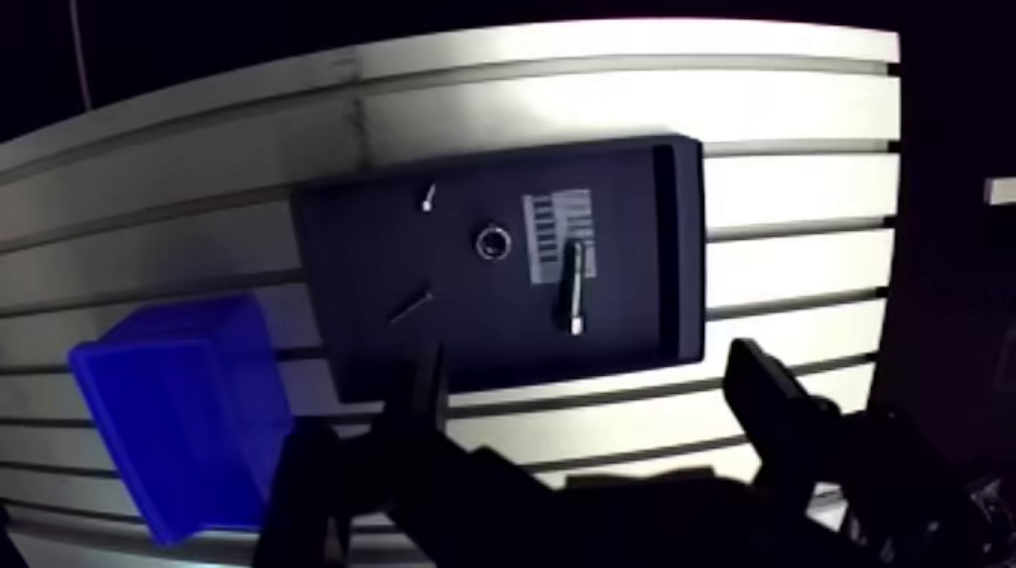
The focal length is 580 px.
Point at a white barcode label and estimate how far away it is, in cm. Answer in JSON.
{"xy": [555, 228], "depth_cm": 30.9}
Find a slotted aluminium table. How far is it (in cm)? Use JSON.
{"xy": [785, 197], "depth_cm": 30.8}
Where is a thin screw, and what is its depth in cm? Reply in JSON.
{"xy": [413, 305], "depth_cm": 32.1}
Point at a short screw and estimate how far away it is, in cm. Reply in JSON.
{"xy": [430, 194], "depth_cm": 29.8}
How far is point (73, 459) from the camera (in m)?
0.384
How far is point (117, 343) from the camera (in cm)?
26.7
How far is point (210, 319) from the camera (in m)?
0.288
